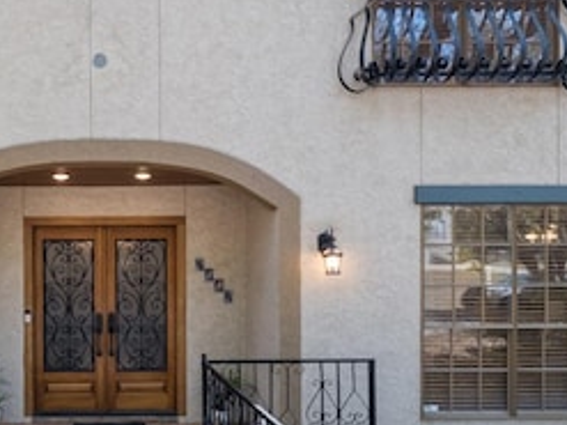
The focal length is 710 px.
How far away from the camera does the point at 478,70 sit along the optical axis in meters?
7.59

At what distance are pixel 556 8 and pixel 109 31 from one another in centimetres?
435

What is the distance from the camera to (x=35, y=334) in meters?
8.17

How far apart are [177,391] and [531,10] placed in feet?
17.8

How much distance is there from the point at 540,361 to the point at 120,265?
4.65 metres

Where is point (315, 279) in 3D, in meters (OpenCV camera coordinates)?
(0.28, 0.68, 7.24)

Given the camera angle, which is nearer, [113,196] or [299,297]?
[299,297]

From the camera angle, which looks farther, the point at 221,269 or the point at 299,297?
the point at 221,269

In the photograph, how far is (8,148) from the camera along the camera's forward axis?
21.9ft

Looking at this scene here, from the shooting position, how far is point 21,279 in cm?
816

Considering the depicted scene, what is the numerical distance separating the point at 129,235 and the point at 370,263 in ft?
9.78

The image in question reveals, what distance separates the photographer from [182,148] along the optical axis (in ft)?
23.2

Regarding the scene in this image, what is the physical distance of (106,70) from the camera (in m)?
6.97

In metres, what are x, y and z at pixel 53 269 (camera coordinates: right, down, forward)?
(-2.82, 0.69, 8.38)

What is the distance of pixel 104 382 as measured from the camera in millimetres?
8273

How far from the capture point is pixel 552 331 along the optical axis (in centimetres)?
781

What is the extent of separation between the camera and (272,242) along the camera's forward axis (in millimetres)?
7640

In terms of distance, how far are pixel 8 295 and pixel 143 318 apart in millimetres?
1687

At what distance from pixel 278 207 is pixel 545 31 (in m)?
3.07

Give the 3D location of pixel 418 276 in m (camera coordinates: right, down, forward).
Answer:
(1.27, 0.67, 7.49)
